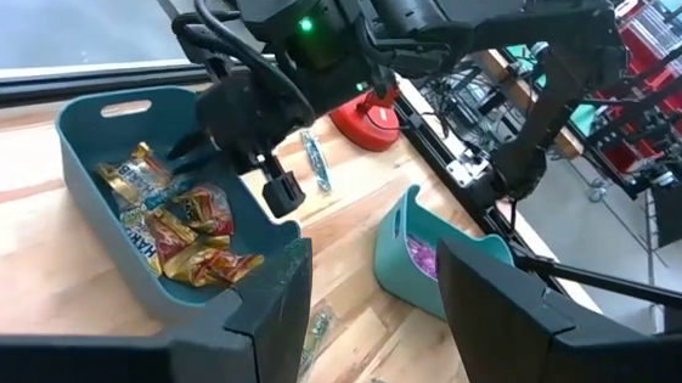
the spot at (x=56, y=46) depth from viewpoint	1.441 meters
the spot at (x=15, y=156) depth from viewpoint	0.346 meters
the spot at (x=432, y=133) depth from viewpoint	0.820 meters
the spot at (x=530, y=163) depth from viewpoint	0.632 meters
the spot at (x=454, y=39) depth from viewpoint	0.313 meters
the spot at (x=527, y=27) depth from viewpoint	0.355 meters
